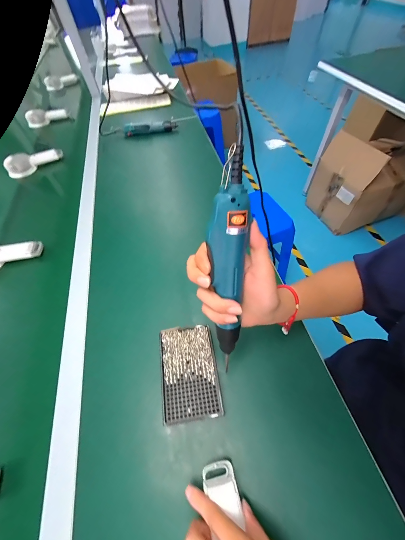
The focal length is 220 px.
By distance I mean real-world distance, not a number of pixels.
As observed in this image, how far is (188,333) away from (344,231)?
1.322 m

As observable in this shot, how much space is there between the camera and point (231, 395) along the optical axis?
1.130ft

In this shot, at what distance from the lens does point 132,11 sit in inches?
63.24

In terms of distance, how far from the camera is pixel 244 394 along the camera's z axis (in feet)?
1.146

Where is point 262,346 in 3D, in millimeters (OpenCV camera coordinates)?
(105, 133, 380)

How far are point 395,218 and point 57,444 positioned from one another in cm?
174.6

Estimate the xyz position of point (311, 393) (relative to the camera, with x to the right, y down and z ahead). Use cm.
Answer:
(17.9, 20.4, 35.9)

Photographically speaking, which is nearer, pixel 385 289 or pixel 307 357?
pixel 385 289

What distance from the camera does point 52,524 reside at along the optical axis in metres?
0.274

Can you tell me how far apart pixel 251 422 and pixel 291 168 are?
195.8 cm

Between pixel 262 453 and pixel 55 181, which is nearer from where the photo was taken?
pixel 262 453

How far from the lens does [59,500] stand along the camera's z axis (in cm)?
28.8

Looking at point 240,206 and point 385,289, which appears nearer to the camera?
point 240,206

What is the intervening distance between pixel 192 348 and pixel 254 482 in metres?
0.192

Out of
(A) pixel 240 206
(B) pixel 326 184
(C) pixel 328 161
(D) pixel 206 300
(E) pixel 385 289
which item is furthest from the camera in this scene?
(B) pixel 326 184

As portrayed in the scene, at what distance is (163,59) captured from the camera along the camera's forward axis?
1787 millimetres

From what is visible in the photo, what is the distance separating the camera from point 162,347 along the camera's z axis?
375mm

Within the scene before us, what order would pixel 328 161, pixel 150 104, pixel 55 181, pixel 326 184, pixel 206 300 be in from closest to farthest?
pixel 206 300
pixel 150 104
pixel 328 161
pixel 55 181
pixel 326 184

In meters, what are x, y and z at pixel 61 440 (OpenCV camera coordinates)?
(-0.205, 0.248, 0.317)

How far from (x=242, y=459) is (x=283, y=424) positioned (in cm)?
8.0

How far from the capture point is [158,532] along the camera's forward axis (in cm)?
28.8

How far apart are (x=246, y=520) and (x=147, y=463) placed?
0.173m

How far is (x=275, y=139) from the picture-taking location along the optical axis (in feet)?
7.015
